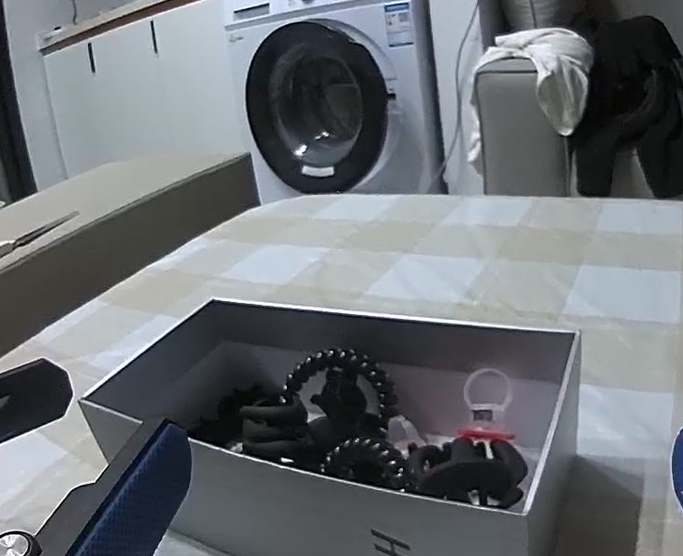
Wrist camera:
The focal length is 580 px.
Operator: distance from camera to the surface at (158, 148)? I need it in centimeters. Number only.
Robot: 199.8
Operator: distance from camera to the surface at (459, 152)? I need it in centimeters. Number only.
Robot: 140.8
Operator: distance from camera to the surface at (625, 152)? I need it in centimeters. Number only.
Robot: 99.6
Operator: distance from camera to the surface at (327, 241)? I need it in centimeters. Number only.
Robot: 52.9
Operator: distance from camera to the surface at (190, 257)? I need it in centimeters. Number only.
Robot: 55.7
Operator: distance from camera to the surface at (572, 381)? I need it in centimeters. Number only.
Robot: 19.3
